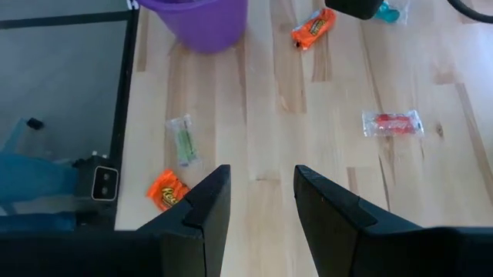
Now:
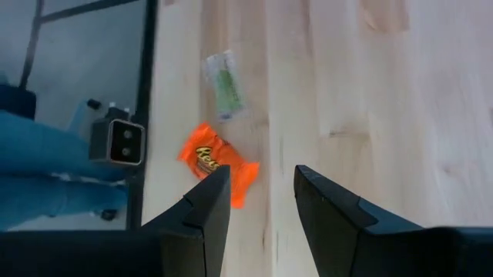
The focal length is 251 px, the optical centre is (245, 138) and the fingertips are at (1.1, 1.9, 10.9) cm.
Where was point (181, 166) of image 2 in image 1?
[148, 202]
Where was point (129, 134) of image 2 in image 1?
[107, 176]
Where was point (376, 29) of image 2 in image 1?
[287, 110]
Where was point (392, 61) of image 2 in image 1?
[296, 132]
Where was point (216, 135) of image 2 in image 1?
[177, 179]
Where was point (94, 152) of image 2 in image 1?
[80, 192]
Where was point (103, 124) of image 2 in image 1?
[88, 169]
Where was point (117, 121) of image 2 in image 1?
[100, 168]
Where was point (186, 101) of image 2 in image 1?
[153, 150]
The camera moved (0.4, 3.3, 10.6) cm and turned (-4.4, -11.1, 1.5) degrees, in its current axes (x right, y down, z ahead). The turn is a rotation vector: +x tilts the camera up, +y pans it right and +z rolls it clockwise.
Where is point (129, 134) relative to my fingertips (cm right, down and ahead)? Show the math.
In image 1: (107, 176)
Lens distortion: small
With the camera's turn undone = (107, 176) rotated by (4.4, 11.1, -1.5) degrees = (166, 157)
Shift in x = 166 − 129 = 37 px
Pixels from centre = 166 − 245 = -79 px
Depth = (focal length × move right − pixels from centre × move ahead) ÷ shift = (251 × 0.4 − (-79) × 10.6) ÷ 37 = (100.4 − (-837.4)) ÷ 37 = 937.8 ÷ 37 = 25.3 cm
Right of the camera = (x − centre x) × depth ÷ focal length = (129 − 245) × 25.3 ÷ 251 = -11.7 cm
Down from the camera = (y − centre y) × depth ÷ focal length = (134 − 138) × 25.3 ÷ 251 = -0.4 cm
From the fingertips = (right, down, depth) − fingertips = (-11.7, -0.4, 25.3) − (1.1, 1.9, 10.9) = (-12.8, -2.3, 14.4) cm
Would closing now pinch that exact spot? no
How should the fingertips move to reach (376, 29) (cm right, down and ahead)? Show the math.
In image 1: (287, 110)
Lens distortion: small
With the camera's turn undone = (287, 110) rotated by (4.4, 11.1, -1.5) degrees = (339, 86)
Shift in y = 86 − 29 = 57 px
Pixels from centre = 86 − 138 = -52 px
Depth = (focal length × move down − pixels from centre × move ahead) ÷ shift = (251 × 3.3 − (-52) × 10.6) ÷ 57 = (828.3 − (-551.2)) ÷ 57 = 1379.5 ÷ 57 = 24.2 cm
Right of the camera = (x − centre x) × depth ÷ focal length = (376 − 245) × 24.2 ÷ 251 = 12.6 cm
Down from the camera = (y − centre y) × depth ÷ focal length = (29 − 138) × 24.2 ÷ 251 = -10.5 cm
From the fingertips = (right, down, depth) − fingertips = (12.6, -10.5, 24.2) − (1.1, 1.9, 10.9) = (11.5, -12.4, 13.3) cm
Would closing now pinch that exact spot? no
